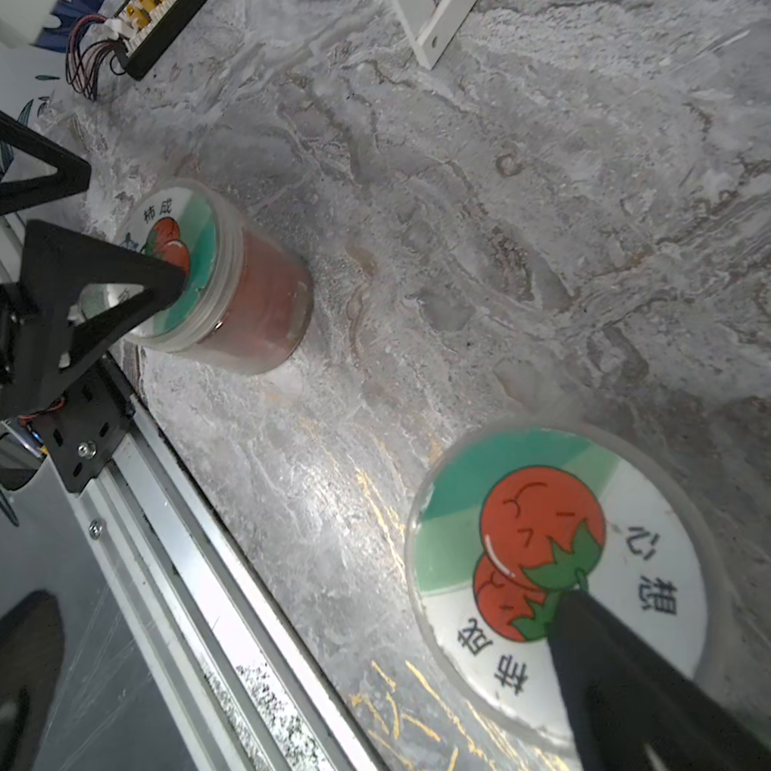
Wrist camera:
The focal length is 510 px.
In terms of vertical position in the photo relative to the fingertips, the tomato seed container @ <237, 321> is further up.
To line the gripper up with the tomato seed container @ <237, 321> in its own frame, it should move 2 in to the left and 1 in down.
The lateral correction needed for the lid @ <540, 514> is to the right.
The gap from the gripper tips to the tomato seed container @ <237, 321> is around 7 in.
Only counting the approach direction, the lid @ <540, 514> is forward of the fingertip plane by 2 in.
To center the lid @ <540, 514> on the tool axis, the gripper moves 3 in to the right and 1 in down.
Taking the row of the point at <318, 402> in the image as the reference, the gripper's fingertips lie below it.
